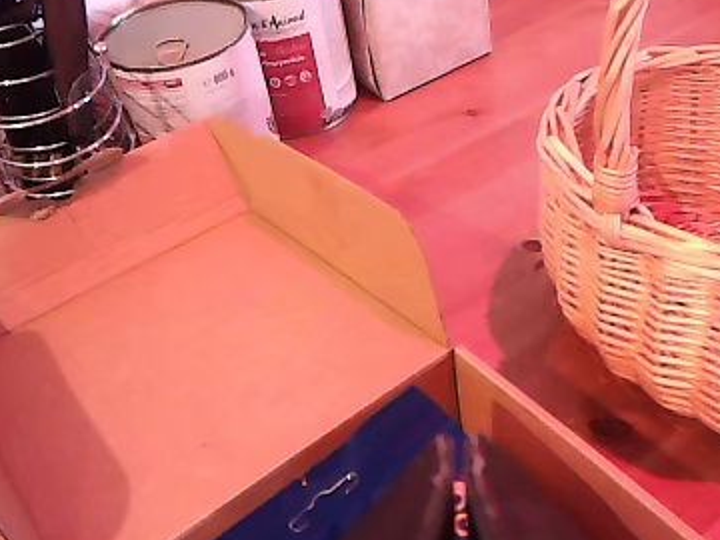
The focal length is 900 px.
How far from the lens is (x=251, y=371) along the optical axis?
0.44 m

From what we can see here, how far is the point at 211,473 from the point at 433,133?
363mm

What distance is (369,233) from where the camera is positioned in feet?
1.45

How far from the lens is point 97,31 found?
25.72 inches

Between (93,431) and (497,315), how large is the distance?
22.8cm

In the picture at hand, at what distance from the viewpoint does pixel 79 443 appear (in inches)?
16.75

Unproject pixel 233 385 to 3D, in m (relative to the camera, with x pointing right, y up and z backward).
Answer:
(-0.060, -0.054, -0.434)

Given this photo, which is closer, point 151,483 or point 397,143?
point 151,483

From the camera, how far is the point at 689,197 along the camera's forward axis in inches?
21.04

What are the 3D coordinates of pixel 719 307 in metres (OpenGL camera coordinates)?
(0.150, -0.015, -0.369)

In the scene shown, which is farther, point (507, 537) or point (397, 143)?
point (397, 143)

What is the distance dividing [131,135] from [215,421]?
0.24 meters

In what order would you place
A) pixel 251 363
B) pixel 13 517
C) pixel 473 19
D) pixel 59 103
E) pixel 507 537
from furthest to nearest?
pixel 473 19 > pixel 59 103 > pixel 251 363 > pixel 13 517 > pixel 507 537

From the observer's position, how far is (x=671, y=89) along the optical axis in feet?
1.63

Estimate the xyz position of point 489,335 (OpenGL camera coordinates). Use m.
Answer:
(0.073, -0.037, -0.511)

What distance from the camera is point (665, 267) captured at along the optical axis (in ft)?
1.23

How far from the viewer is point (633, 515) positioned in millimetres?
355

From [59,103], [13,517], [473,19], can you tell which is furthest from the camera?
[473,19]

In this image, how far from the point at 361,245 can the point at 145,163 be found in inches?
6.43

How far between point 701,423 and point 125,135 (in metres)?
0.38

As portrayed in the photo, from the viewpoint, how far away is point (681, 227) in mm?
532

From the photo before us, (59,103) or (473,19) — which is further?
(473,19)

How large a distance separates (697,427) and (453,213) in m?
0.23
